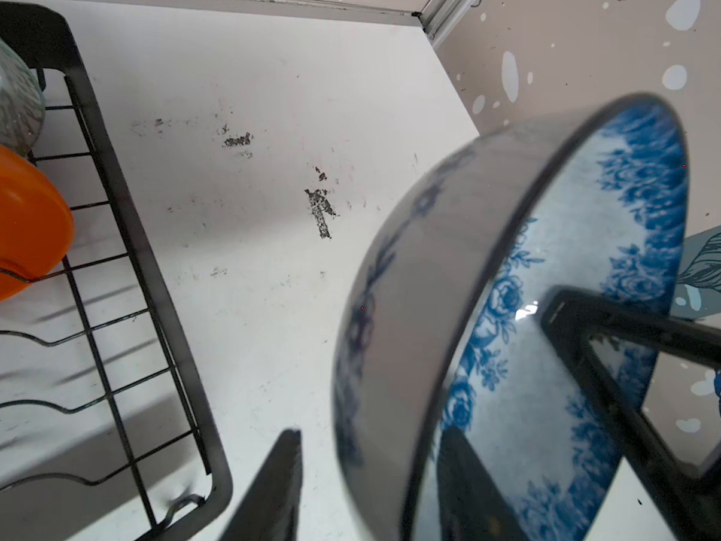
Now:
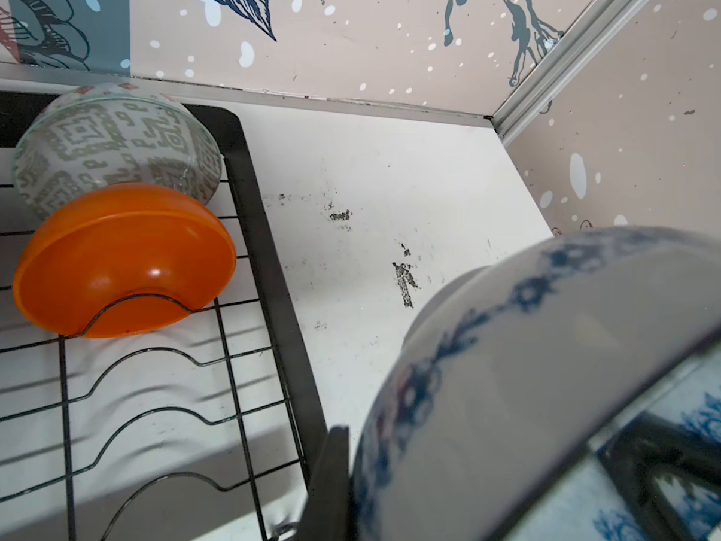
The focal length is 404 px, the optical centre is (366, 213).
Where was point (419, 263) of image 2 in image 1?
[337, 188]
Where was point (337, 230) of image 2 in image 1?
[234, 158]
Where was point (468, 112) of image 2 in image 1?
[393, 9]
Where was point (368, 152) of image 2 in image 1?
[272, 61]
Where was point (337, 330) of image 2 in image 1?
[239, 274]
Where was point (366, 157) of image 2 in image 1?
[269, 67]
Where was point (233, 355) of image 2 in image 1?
[96, 326]
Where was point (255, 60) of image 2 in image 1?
out of view
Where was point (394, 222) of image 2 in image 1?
[306, 143]
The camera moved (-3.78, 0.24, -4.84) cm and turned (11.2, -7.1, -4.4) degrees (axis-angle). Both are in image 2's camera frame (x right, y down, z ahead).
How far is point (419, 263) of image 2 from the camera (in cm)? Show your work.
In image 1: (337, 188)
Lens distortion: small
Corrected for the turn = (337, 188) rotated by (-11.2, 7.1, 4.4) degrees = (386, 267)
Shift in x = 386 - 419 = -33 px
Pixels from centre = 386 - 366 = 20 px
Depth = (focal length × move right - pixels from centre × move ahead) / shift = (404 × (-3.78) - 20 × (-4.84)) / (-33) = (-1527.12 - (-96.8)) / (-33) = -1430.32 / (-33) = 43.3 cm
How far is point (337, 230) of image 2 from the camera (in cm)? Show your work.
In image 1: (234, 158)
Lens distortion: small
Corrected for the turn = (234, 158) rotated by (-11.2, 7.1, 4.4) degrees = (290, 230)
Shift in x = 290 - 337 = -47 px
Pixels from centre = 290 - 366 = -76 px
Depth = (focal length × move right - pixels from centre × move ahead) / shift = (404 × (-3.78) - (-76) × (-4.84)) / (-47) = (-1527.12 - 367.84) / (-47) = -1894.96 / (-47) = 40.3 cm
